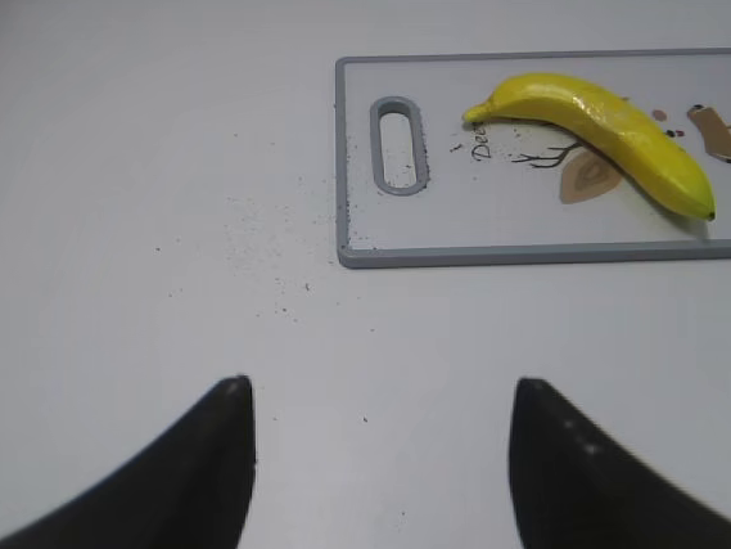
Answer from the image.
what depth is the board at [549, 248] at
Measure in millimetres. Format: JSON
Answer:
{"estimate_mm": 412}
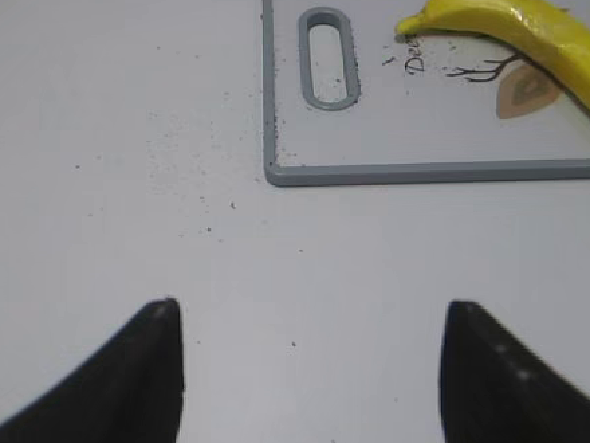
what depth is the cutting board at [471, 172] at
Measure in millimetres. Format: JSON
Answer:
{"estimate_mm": 410}
